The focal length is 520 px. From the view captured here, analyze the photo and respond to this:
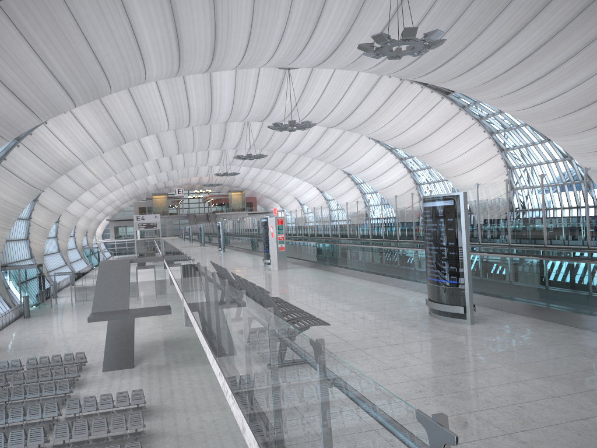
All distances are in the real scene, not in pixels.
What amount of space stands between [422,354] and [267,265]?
44.9 feet

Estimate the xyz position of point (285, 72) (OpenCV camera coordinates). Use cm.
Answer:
(-104, -1261, 4309)

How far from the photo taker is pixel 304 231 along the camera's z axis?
948 inches

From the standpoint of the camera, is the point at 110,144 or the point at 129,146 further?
the point at 129,146

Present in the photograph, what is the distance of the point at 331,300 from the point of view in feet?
33.9

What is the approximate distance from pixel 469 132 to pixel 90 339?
1504 inches

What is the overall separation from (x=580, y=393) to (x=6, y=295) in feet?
159

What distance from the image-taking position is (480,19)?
2945 centimetres

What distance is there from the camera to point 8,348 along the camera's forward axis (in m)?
31.2

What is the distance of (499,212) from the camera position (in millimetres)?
10616

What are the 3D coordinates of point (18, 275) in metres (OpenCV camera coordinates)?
(-25.52, 4.70, 47.10)

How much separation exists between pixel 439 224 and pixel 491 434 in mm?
4292

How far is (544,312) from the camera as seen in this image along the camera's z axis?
7.29 meters

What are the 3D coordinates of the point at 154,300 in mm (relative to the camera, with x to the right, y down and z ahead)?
(-13656, 7229, 49127)

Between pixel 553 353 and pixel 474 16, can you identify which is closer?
pixel 553 353

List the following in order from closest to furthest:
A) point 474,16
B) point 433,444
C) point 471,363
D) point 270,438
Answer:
1. point 433,444
2. point 270,438
3. point 471,363
4. point 474,16

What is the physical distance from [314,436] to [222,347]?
3281mm

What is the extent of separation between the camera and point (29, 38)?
74.8 ft

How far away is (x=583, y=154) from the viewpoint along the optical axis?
3958cm

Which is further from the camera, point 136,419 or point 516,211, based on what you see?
point 136,419

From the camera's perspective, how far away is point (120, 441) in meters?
16.3

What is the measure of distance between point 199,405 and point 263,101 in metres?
32.3

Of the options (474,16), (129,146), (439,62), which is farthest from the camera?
(129,146)
